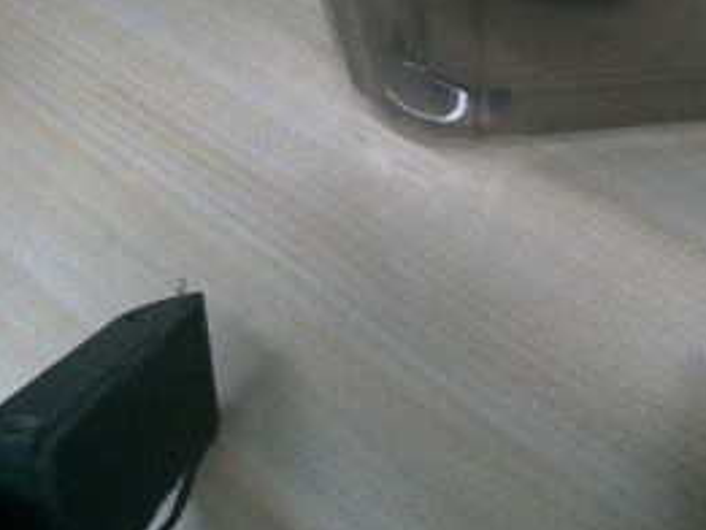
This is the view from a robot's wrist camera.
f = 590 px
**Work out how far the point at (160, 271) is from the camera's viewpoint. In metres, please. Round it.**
Roughly 0.12 metres from the viewpoint.

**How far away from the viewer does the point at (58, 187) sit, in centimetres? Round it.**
Looks like 13 centimetres.

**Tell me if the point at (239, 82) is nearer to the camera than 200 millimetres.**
yes

